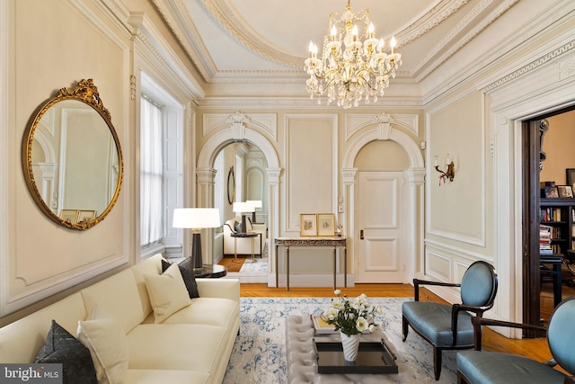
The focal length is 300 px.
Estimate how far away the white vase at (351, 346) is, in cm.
193.7
